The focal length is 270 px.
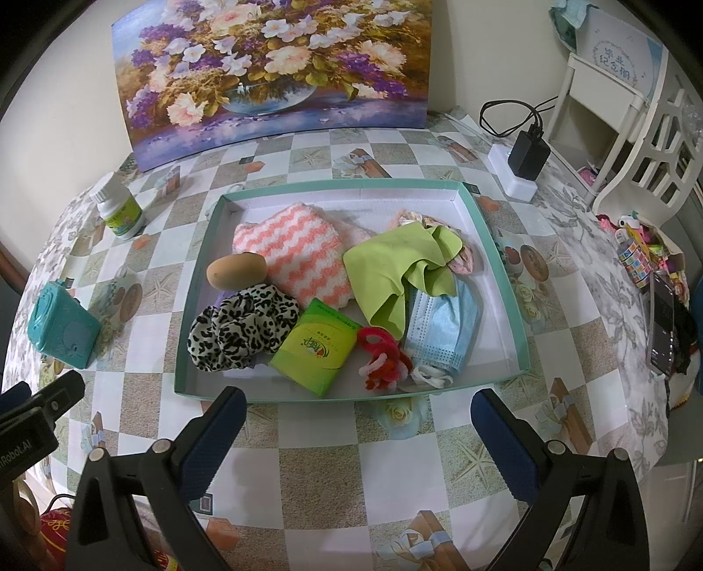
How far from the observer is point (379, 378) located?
180 mm

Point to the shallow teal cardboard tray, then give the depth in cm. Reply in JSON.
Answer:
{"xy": [484, 235], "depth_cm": 25.6}

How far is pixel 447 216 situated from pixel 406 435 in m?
0.242

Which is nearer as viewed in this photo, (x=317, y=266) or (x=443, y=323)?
(x=443, y=323)

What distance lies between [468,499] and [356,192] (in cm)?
33.0

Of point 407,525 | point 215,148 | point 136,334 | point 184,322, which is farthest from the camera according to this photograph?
point 215,148

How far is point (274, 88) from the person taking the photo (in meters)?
0.330

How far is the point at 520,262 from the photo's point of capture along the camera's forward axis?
0.899 ft

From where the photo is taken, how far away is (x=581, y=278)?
25.5cm

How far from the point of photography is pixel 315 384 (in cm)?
18.8

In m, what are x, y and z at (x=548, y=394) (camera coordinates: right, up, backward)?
(0.188, -0.082, -0.204)

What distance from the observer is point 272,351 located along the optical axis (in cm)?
20.1

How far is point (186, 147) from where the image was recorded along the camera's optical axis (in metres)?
0.378

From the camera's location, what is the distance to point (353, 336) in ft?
0.676

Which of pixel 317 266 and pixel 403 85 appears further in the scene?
pixel 403 85

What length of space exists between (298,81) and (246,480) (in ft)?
1.782

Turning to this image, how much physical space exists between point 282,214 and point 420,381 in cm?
19.4

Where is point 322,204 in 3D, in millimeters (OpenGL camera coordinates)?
(-39, 125, -300)
